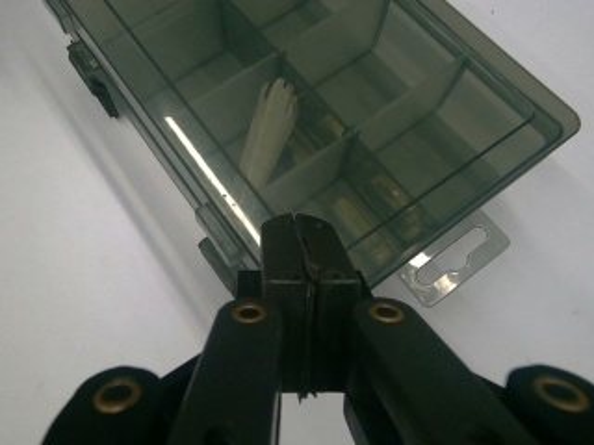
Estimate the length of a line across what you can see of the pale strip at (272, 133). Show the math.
Physical size ≈ 1.7 cm
Edges: (249, 126), (286, 138)
Size in the image = √((286 − 249)² + (138 − 126)²) = 39 px
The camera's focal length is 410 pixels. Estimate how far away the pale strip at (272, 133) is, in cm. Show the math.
Distance = focal length × physical size ÷ size in the image = 410 × 1.7 ÷ 39 = 17.9 cm
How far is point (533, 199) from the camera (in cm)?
18.8
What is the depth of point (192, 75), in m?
0.217
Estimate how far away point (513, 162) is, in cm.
14.6
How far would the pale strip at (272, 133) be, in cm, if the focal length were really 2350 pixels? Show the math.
Distance = focal length × physical size ÷ size in the image = 2350 × 1.7 ÷ 39 = 102.4 cm
